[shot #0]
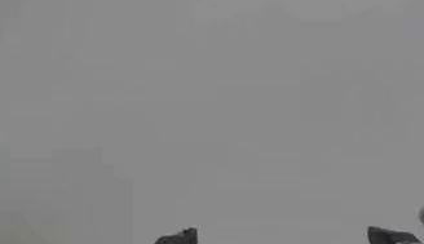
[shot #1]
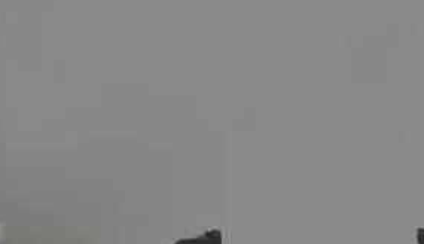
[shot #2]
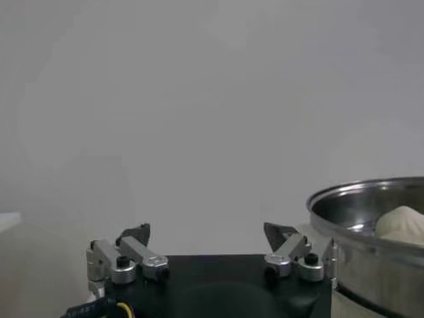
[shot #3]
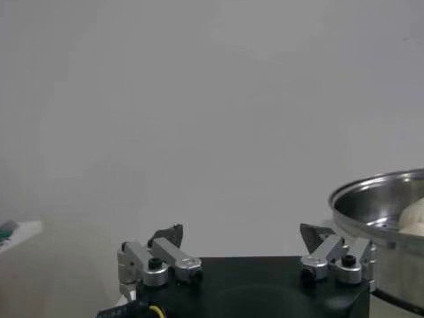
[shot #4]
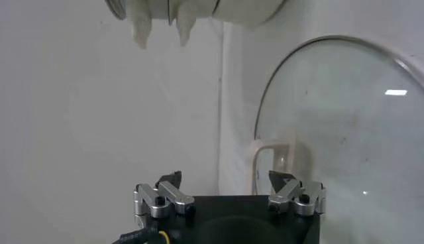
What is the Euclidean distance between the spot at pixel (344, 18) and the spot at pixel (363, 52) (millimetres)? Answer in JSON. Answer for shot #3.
{"result_mm": 82}
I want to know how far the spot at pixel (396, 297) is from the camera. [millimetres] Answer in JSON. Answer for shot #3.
{"result_mm": 261}
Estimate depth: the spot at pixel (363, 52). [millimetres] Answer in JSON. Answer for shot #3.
{"result_mm": 606}
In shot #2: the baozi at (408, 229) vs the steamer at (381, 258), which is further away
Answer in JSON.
{"result": "baozi"}
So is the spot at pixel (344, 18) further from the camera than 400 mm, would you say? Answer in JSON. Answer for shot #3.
{"result": true}
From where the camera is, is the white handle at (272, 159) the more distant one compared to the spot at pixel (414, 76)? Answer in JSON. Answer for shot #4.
{"result": true}
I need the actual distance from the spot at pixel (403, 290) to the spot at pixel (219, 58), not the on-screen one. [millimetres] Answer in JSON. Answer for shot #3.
{"result_mm": 533}
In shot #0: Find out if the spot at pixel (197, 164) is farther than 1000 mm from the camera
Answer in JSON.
{"result": false}
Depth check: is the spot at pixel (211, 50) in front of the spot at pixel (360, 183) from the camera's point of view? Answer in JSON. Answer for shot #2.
{"result": false}
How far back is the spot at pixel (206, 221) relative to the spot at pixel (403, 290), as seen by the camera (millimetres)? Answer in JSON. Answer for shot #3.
{"result_mm": 428}
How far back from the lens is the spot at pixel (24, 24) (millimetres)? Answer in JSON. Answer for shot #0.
{"result_mm": 684}
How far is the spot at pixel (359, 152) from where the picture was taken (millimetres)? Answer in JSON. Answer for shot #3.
{"result_mm": 632}
